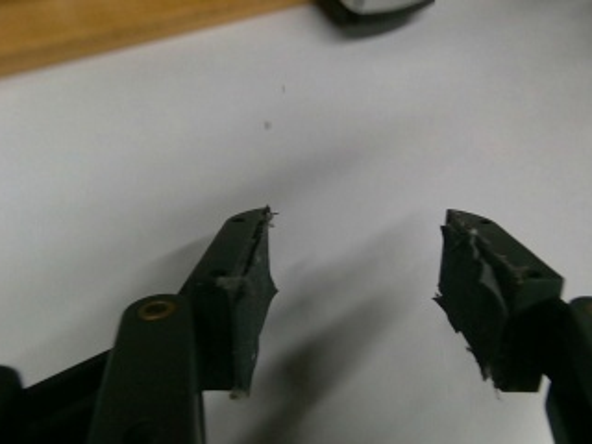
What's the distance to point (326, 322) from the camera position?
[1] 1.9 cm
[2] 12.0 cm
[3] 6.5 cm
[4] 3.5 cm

[2]

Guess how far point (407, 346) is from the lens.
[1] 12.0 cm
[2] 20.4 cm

[1]

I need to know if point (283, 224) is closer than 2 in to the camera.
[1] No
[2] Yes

[1]

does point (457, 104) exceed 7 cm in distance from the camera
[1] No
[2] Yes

[2]

